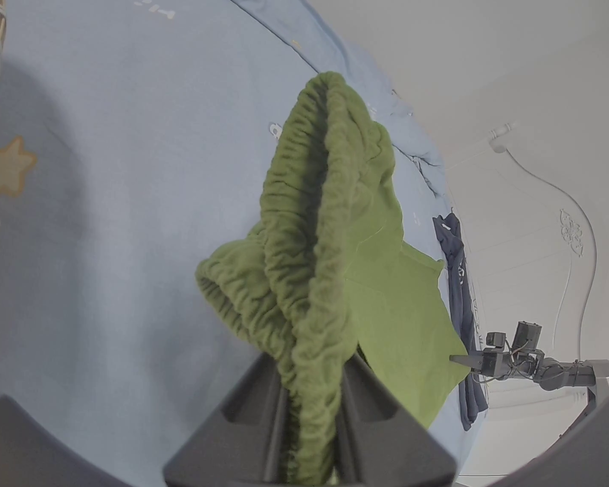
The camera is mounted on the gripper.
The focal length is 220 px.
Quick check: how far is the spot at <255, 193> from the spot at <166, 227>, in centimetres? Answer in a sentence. The spot at <255, 193> and the spot at <166, 227> sit about 7.8 centimetres from each other.
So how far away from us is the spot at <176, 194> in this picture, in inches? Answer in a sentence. The range from the camera to the spot at <176, 194> is 5.0 inches.
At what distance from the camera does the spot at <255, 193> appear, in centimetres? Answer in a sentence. The spot at <255, 193> has a depth from the camera of 17.5 centimetres.
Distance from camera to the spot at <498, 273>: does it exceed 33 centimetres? yes
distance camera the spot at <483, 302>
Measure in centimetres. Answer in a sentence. Along the camera's viewing axis, the spot at <483, 302> is 83.5 centimetres out.
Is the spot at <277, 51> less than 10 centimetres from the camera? no
